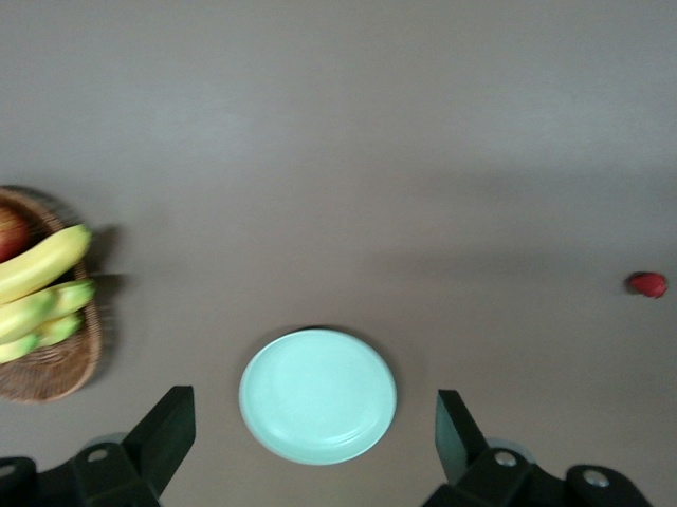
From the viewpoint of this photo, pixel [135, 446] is 11.4 cm away.
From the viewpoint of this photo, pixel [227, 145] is 47.3 cm away.
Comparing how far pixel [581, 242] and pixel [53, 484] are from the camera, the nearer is pixel [53, 484].
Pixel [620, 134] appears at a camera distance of 46.1 cm.
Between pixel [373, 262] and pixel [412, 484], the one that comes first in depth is pixel [373, 262].
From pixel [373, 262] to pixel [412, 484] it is 34.0 cm.
